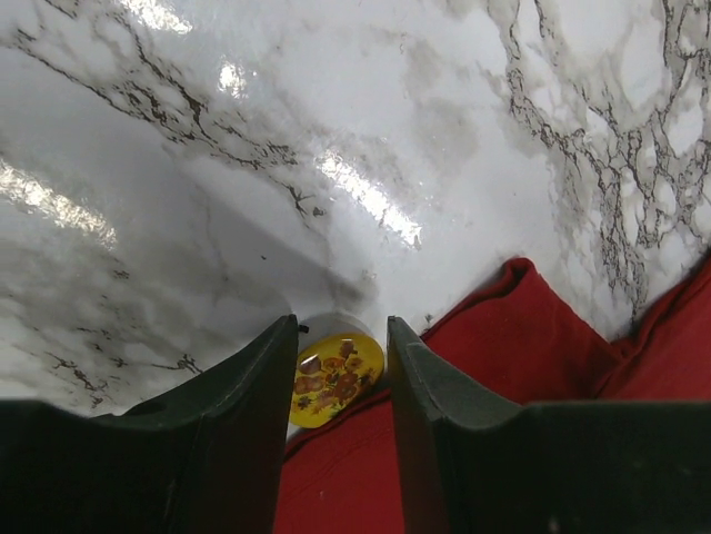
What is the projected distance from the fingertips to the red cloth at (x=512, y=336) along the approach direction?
The approach-axis offset between the TCP and the red cloth at (x=512, y=336) is 2.0cm.
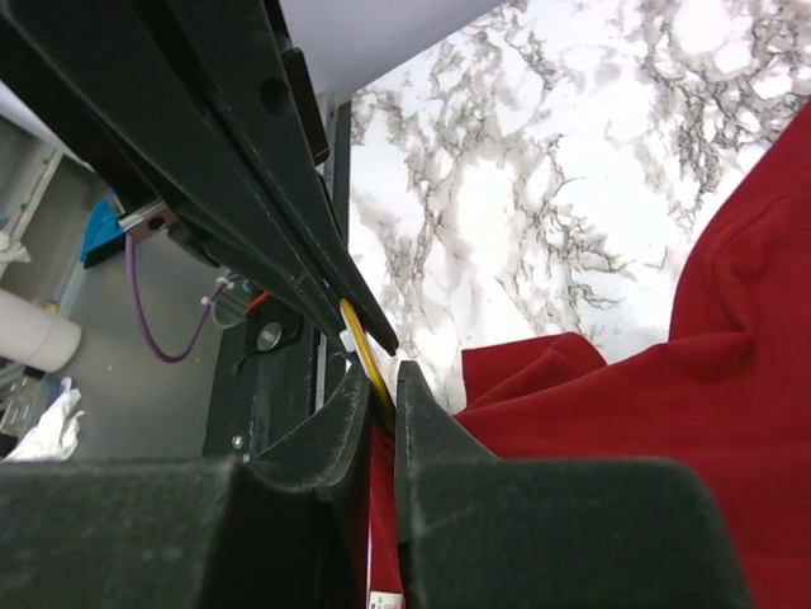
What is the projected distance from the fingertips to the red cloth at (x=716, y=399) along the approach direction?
The approach-axis offset between the TCP and the red cloth at (x=716, y=399) is 4.9cm.
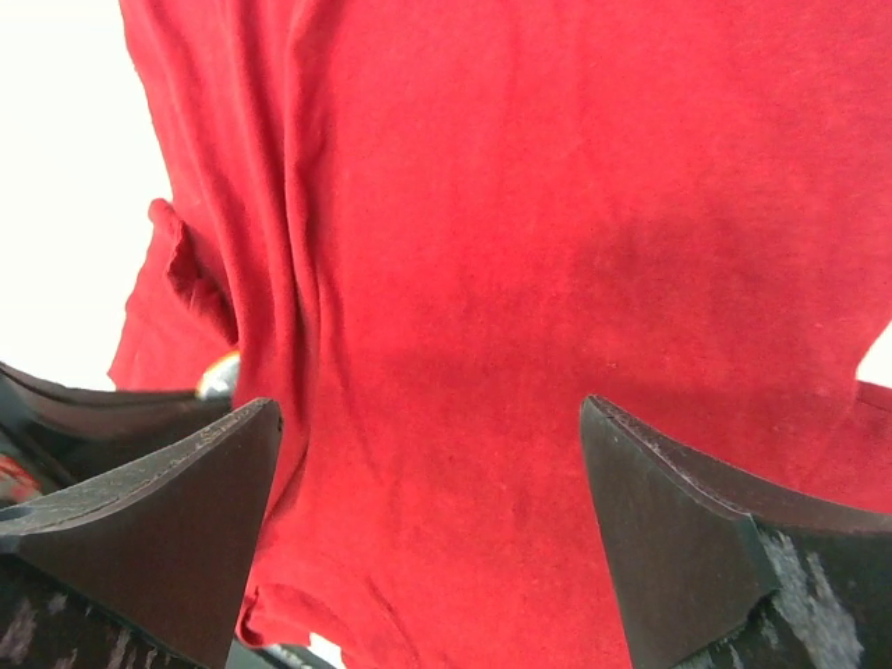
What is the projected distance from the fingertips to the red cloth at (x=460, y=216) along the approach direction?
The approach-axis offset between the TCP and the red cloth at (x=460, y=216) is 11.8cm.
